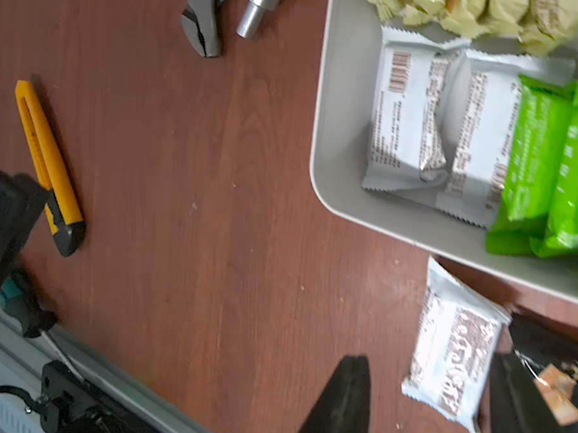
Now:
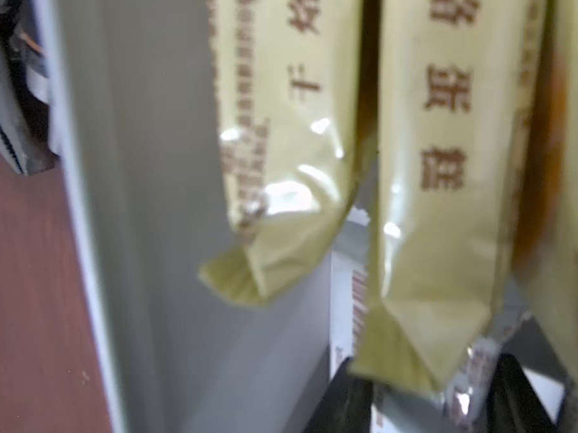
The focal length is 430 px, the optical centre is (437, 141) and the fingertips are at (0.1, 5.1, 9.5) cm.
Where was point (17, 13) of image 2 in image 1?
out of view
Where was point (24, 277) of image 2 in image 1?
[166, 141]
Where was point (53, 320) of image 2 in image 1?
[180, 168]
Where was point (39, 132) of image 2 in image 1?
[221, 34]
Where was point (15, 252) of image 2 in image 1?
[164, 124]
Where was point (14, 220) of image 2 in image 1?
[172, 101]
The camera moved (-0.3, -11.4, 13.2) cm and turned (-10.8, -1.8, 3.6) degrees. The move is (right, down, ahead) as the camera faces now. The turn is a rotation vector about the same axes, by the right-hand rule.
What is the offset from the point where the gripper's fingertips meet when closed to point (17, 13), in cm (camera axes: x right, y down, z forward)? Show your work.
In image 1: out of view, so can't triangulate
Depth ≈ 14.3 cm
Right of the camera ≈ -14.0 cm
Down from the camera ≈ -4.0 cm
From the fingertips = (right, down, depth) − fingertips = (-14.0, -4.0, 14.3) − (0.1, 5.1, 9.5) = (-14.1, -9.1, 4.8) cm
Between the fingers? no
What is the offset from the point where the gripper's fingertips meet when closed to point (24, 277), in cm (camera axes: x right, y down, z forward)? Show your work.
In image 1: (166, 141)
Lens distortion: small
Corrected for the turn = (166, 141) rotated by (10.8, 1.8, -3.6) degrees = (179, 77)
Shift in y = 77 − 277 = -200 px
Pixels from centre = 77 − 141 = -64 px
Depth = (focal length × move down − pixels from centre × move ahead) / shift = (430 × (-11.4) − (-64) × 13.2) / (-200) = (-4902 − (-844.8)) / (-200) = -4057.2 / (-200) = 20.3 cm
Right of the camera ≈ -19.5 cm
Down from the camera ≈ 6.0 cm
From the fingertips = (right, down, depth) − fingertips = (-19.5, 6.0, 20.3) − (0.1, 5.1, 9.5) = (-19.6, 0.9, 10.8) cm
Between the fingers? no
